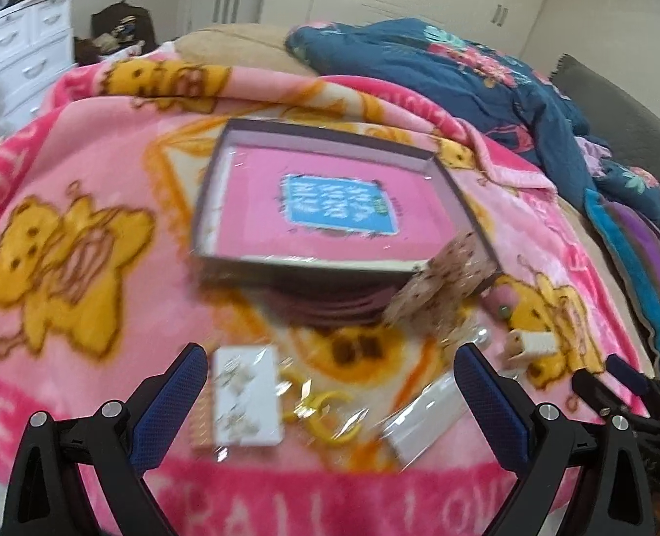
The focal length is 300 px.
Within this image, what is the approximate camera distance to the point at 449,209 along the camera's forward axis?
15.01 inches

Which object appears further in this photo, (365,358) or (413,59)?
(413,59)

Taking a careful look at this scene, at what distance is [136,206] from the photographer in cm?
25.5

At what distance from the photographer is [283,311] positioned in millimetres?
227

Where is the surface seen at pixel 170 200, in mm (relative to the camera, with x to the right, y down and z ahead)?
(-163, -69, 272)

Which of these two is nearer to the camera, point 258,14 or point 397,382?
point 397,382

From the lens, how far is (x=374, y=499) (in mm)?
159

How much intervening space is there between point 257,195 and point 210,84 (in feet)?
0.753

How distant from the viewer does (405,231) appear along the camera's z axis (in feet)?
1.095

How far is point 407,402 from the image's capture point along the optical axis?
20.8 centimetres

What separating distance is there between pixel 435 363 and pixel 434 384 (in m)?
0.036

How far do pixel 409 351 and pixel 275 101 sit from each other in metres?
0.415

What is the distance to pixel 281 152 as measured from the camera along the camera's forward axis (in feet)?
1.217

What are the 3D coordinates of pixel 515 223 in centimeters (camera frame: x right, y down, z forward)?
(29.8, -7.2, 41.6)

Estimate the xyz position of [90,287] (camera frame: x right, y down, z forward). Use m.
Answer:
(-0.193, 0.016, 0.186)

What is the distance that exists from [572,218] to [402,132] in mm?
511

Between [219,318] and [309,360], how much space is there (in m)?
0.075

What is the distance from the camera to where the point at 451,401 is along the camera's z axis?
7.88 inches

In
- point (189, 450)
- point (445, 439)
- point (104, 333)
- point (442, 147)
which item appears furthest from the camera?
point (442, 147)

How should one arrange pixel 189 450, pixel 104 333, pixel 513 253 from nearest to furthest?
1. pixel 189 450
2. pixel 104 333
3. pixel 513 253

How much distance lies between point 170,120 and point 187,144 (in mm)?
82

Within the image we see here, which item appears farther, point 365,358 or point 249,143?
point 249,143

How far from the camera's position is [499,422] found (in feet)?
0.236
